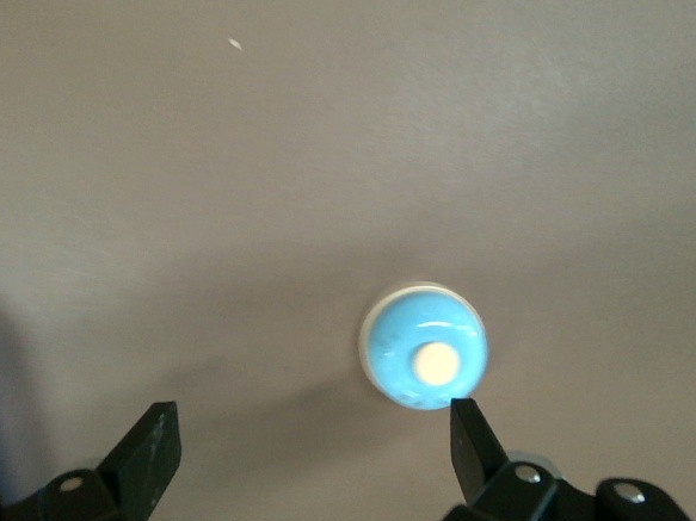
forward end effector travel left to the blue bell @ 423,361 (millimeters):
51
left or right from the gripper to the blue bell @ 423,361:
right
